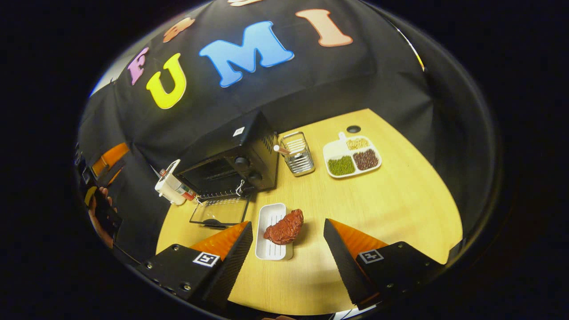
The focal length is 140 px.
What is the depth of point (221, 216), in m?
0.410
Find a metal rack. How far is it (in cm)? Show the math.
Position in the image: (298, 154)
Opposite edges: (285, 159), (309, 150)
Size in pixels = √((309 − 285)² + (159 − 150)²) = 26 px
Actual size ≈ 7.8 cm
Distance = focal length × actual size / size in pixels = 140 × 7.8 / 26 = 42.0 cm
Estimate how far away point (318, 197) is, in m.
0.342
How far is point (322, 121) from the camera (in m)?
0.603
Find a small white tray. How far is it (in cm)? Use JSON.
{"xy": [262, 243], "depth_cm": 27.5}
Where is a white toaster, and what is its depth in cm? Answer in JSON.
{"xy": [169, 186], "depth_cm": 49.4}
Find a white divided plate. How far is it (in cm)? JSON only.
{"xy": [352, 156], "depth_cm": 37.6}
